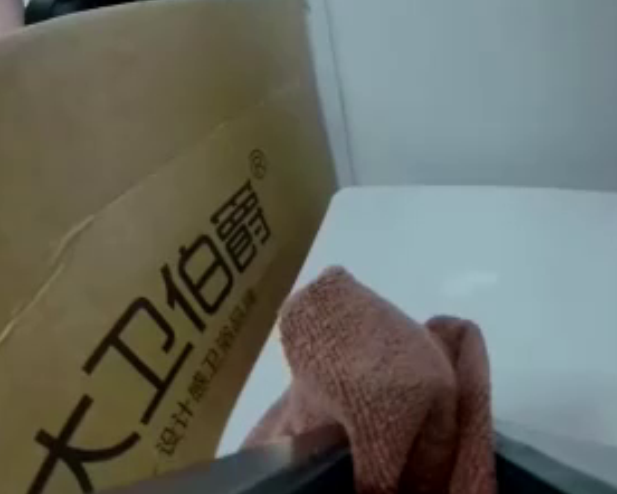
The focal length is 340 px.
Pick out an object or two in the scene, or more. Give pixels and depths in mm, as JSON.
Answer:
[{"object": "toilet lid", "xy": [593, 298], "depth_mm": 177}, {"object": "rust cloth", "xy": [407, 432], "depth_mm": 72}]

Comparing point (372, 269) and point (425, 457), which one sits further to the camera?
point (372, 269)

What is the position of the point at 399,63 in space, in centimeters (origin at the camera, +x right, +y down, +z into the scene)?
(7.6, -17.6, 29.2)

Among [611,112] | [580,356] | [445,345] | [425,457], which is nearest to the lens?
[425,457]

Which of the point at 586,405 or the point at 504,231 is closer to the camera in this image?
the point at 586,405

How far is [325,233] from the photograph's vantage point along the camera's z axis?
0.309 metres

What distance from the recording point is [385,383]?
0.077 metres

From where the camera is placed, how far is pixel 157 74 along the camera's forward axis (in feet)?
0.854

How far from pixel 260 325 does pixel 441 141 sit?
0.285m

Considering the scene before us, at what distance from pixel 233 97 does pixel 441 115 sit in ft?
0.701

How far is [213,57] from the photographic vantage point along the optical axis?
1.032 feet

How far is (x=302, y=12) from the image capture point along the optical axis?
448 millimetres

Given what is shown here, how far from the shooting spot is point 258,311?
0.393 meters

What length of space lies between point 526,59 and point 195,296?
1.206ft

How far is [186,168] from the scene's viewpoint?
30.5cm

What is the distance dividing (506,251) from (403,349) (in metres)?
0.197

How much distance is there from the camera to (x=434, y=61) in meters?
0.276

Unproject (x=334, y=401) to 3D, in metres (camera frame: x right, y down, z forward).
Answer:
(0.005, 0.038, 0.080)
